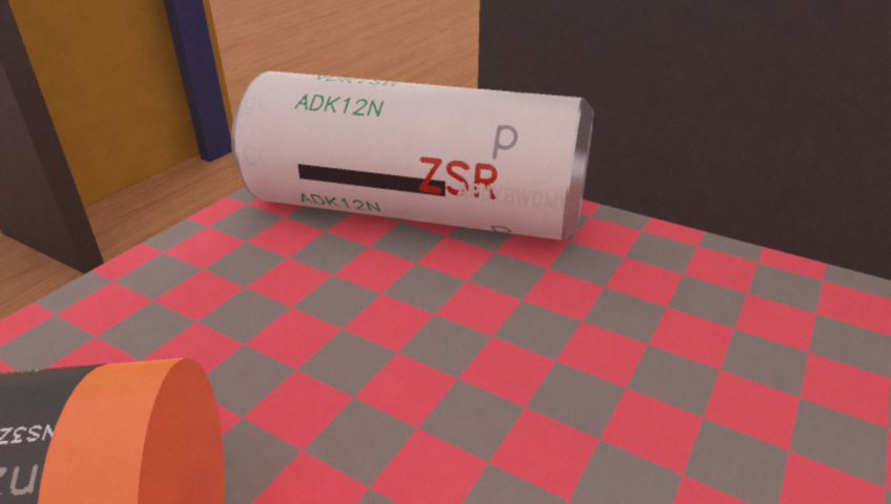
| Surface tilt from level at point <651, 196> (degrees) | 90° |
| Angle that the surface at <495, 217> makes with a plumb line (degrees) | 24° |
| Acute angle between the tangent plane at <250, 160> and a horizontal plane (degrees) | 84° |
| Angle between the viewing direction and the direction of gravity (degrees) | 56° |
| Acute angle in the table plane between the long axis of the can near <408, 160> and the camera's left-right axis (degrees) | 15° |
